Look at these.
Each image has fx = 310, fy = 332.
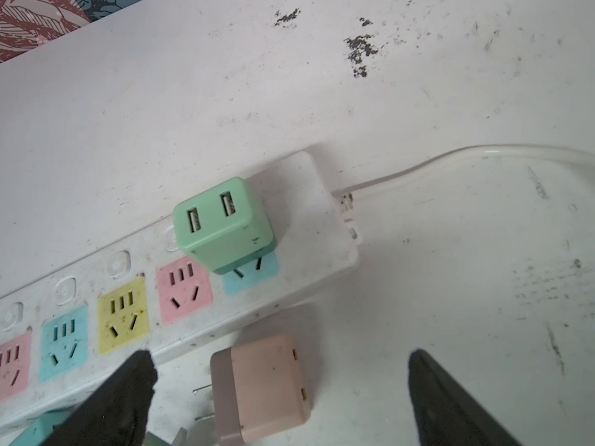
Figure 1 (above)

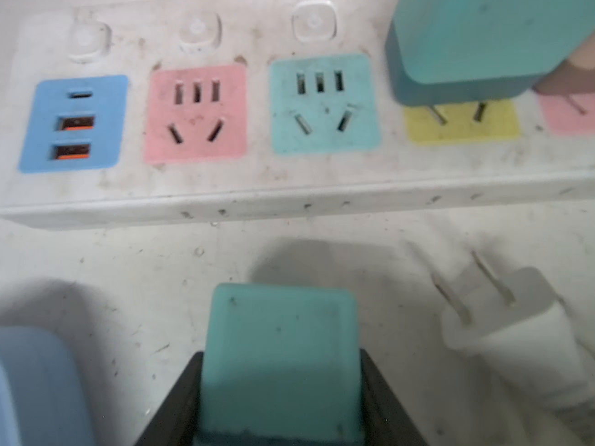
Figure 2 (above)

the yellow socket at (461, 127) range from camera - 9.5 centimetres
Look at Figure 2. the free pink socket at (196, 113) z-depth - 10.2 centimetres
